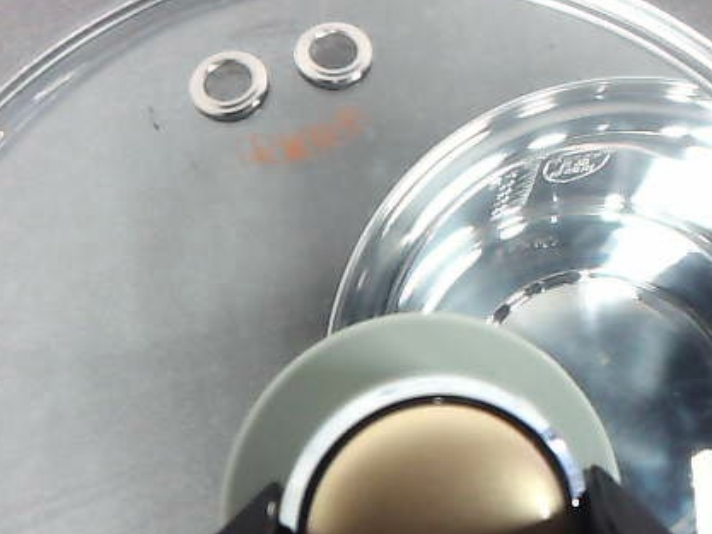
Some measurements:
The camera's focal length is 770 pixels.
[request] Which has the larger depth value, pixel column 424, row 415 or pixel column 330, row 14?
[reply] pixel column 330, row 14
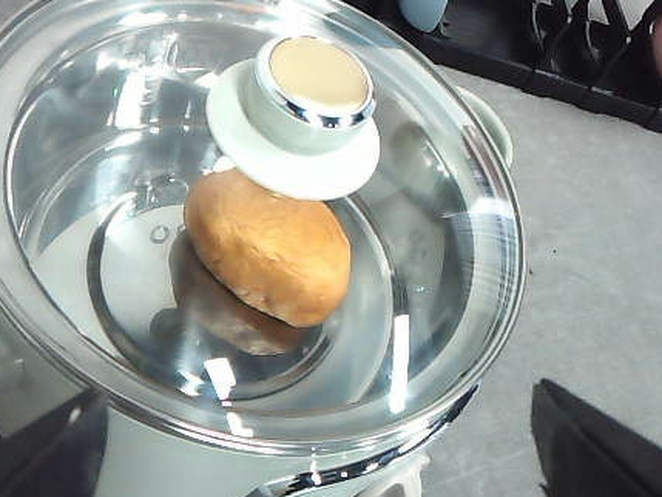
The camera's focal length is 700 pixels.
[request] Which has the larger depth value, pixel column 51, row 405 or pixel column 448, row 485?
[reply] pixel column 448, row 485
